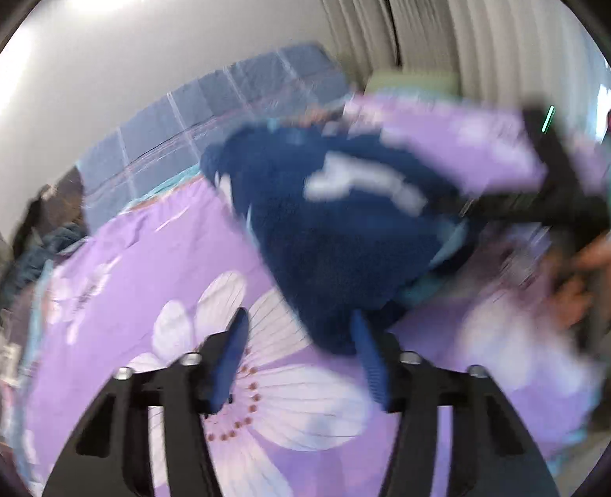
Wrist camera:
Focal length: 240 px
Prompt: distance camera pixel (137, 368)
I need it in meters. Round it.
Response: 0.22 meters

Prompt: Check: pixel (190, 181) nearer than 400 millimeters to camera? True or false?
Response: False

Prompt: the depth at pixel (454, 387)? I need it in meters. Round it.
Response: 0.06 meters

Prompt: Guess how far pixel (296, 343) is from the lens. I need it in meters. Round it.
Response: 0.21 meters

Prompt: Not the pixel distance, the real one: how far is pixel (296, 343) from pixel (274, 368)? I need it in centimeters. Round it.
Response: 3 centimeters

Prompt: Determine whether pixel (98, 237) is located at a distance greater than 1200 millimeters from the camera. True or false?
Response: False

